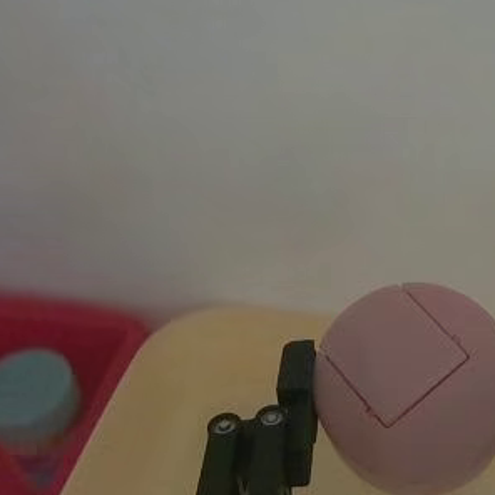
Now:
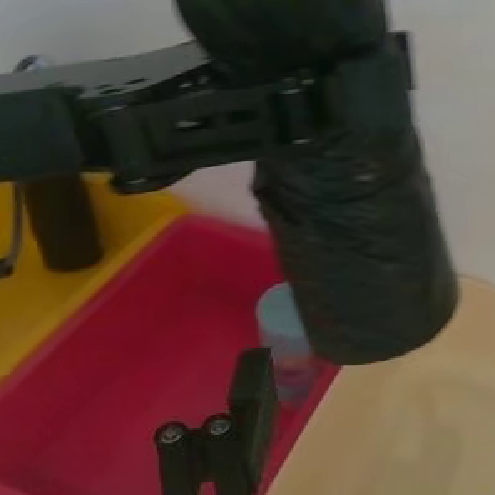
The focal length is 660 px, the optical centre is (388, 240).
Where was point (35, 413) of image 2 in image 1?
out of view
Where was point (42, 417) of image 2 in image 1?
out of view
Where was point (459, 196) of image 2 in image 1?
[201, 219]
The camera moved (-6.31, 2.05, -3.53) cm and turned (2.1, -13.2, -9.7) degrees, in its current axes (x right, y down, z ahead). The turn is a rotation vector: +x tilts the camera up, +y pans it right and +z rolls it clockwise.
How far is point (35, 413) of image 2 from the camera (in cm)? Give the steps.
Same point in image 1: out of view, so can't triangulate
Depth by eye ~ 39.8 cm
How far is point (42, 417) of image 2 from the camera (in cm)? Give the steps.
Same point in image 1: out of view, so can't triangulate
Depth by eye ~ 40.3 cm
